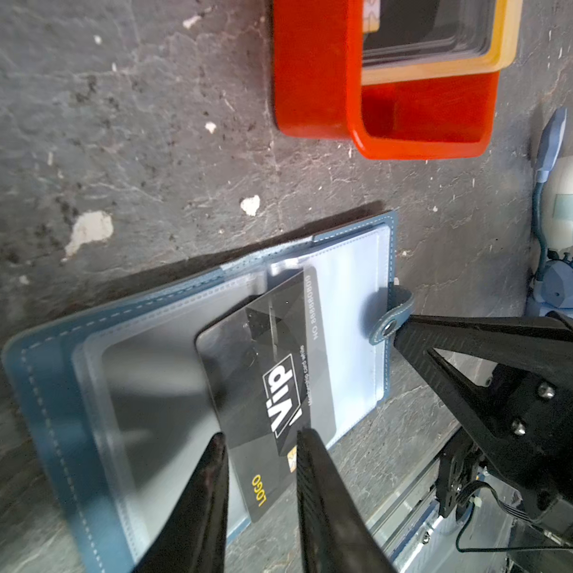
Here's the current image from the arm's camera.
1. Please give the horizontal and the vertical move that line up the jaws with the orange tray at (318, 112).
1.6 cm to the right and 8.5 cm up.
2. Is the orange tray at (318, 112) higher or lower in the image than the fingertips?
Higher.
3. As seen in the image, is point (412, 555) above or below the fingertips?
Below.
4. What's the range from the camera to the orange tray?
Around 9.1 cm.
